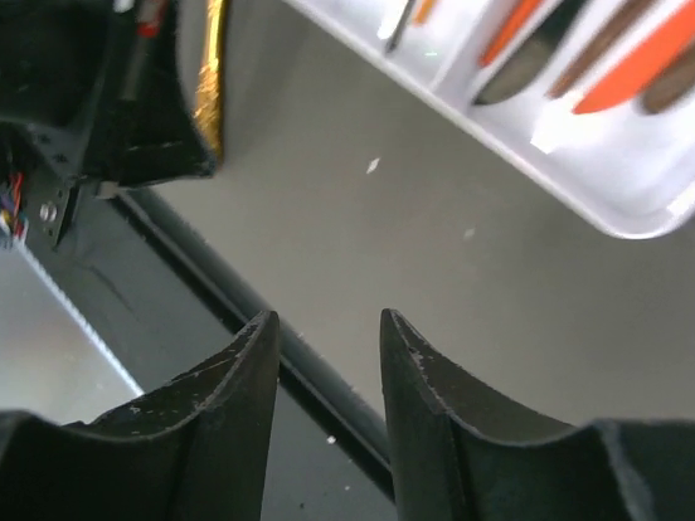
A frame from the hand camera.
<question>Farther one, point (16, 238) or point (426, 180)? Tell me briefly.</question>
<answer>Point (16, 238) is more distant.</answer>
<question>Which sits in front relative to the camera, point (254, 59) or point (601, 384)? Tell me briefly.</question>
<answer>Point (601, 384) is nearer.</answer>
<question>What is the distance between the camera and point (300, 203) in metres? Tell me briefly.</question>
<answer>0.292 metres.</answer>
